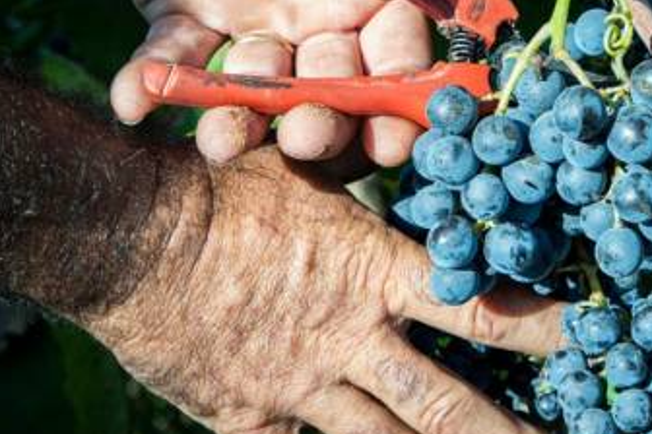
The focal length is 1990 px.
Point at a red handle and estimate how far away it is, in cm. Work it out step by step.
Position in the image: (313, 90)
Edges: (146, 86), (488, 90)
Size in pixels = √((488 − 146)² + (90 − 86)²) = 342 px
Real size ≈ 13.0 cm
Depth = focal length × real size / size in pixels = 1990 × 13.0 / 342 = 75.6 cm
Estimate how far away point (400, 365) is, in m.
0.762
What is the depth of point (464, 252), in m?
0.679
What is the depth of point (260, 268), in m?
0.767
